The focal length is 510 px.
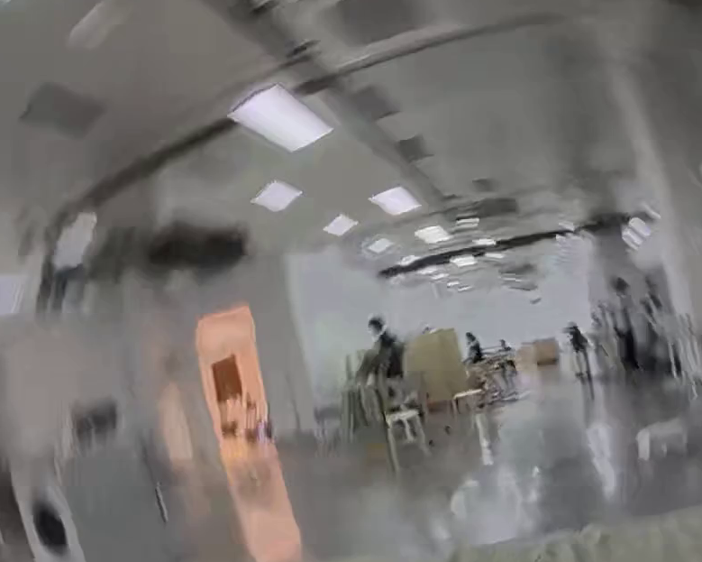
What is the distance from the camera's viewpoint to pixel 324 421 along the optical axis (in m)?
6.731

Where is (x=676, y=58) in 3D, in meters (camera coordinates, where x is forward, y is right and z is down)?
(5.274, 3.689, -3.071)

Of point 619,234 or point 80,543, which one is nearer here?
point 80,543

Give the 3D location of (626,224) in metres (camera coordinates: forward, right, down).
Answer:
(6.030, 3.458, -0.898)

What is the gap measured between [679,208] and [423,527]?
15.743 ft

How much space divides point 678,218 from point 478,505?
14.382 feet

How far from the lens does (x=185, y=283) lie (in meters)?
7.723

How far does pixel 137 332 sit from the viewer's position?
25.259ft

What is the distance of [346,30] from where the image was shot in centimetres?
354.6

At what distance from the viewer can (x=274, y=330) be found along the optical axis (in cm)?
713.6

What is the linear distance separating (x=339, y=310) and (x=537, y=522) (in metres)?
4.940

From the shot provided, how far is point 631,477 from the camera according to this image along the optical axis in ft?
8.178

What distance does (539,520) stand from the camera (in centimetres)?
219.7

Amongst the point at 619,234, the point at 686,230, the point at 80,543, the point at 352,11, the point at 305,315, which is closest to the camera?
the point at 80,543

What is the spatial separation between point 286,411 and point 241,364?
35.82 inches

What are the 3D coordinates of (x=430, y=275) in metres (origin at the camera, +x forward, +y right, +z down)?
(6.960, 1.059, -0.081)

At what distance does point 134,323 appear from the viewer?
25.387 ft

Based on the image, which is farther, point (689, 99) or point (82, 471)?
point (689, 99)

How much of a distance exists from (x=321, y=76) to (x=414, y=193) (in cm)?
256.7

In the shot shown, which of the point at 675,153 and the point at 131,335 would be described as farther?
the point at 131,335

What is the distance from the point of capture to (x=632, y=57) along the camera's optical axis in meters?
4.376

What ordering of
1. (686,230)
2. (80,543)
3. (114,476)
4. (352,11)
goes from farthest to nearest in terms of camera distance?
(686,230) > (352,11) > (114,476) > (80,543)

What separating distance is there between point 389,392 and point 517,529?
14.208ft
